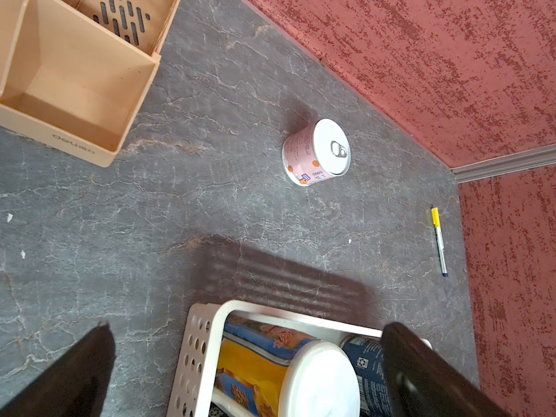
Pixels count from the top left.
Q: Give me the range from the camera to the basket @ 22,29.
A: 182mm
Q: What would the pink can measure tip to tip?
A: 95mm
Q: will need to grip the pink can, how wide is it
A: 67mm
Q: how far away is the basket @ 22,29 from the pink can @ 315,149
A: 297mm
